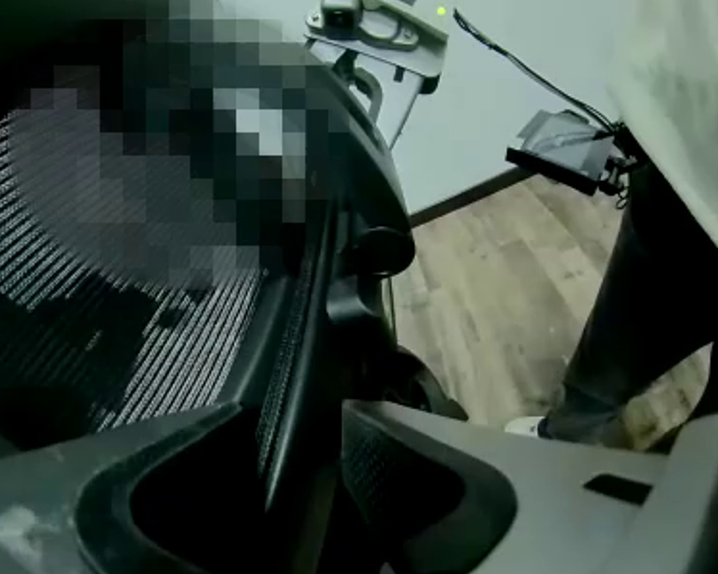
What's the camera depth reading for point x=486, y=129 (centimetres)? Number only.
127
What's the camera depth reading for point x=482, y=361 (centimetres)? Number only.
100
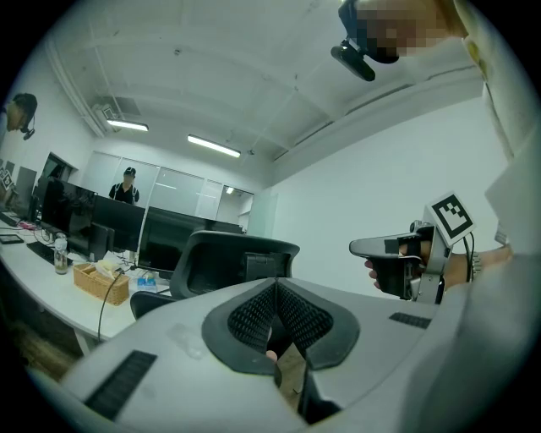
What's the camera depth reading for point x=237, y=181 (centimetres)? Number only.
283
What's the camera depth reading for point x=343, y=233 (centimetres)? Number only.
128
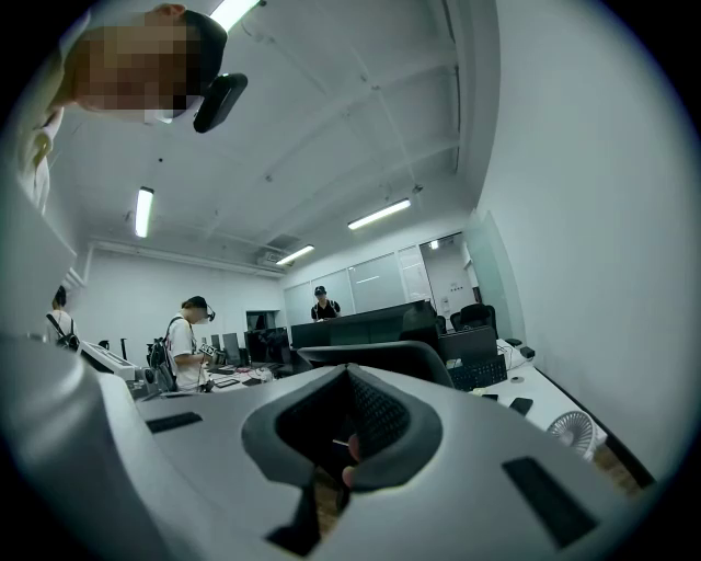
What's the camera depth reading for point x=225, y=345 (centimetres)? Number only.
166
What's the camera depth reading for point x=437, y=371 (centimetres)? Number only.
21
